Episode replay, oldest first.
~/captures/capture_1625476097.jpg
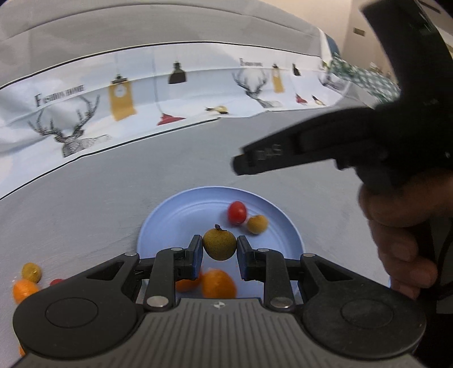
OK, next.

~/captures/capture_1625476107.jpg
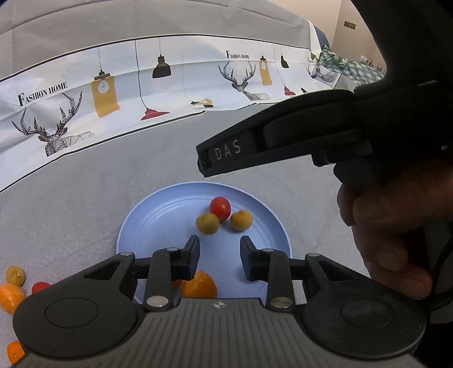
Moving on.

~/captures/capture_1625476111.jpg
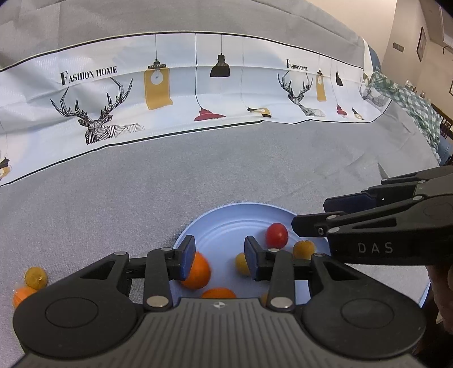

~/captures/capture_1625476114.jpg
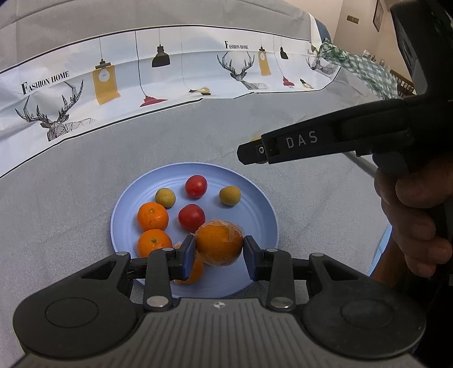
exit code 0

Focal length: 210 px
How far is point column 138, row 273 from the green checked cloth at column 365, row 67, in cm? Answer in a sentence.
It comes to 138.6 cm.
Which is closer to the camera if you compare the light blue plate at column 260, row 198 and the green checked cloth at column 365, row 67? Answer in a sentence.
The closer one is the light blue plate.
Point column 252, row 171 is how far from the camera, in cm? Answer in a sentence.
The camera is 35.2 cm from point column 252, row 171.
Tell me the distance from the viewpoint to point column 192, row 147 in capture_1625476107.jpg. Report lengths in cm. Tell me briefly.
40.3 cm from the camera.
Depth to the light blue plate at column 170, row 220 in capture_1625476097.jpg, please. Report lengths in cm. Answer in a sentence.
That's 27.2 cm.
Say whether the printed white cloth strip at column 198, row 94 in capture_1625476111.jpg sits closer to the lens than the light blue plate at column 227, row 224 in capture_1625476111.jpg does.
no
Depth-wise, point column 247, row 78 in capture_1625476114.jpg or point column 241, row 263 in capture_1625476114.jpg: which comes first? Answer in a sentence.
That would be point column 241, row 263 in capture_1625476114.jpg.
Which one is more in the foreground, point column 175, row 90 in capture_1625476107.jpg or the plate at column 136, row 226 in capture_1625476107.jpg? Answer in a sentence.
The plate at column 136, row 226 in capture_1625476107.jpg is the nearer one.
